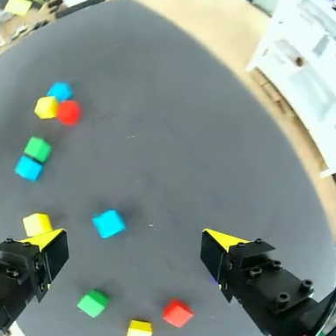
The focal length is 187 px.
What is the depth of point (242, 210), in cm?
26.9
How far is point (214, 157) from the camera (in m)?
0.30
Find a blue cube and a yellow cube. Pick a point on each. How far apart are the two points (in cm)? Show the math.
Blue cube: pixel (108, 222), depth: about 24.3 cm
Yellow cube: pixel (36, 223), depth: about 24.3 cm
Offset in the image plane: about 11.6 cm
Depth offset = 24.3 - 24.3 = 0.0 cm
Total distance = sqrt(offset in the image plane^2 + depth offset^2) = sqrt(11.6^2 + 0.0^2) = 11.6 cm
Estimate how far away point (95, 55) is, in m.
0.37
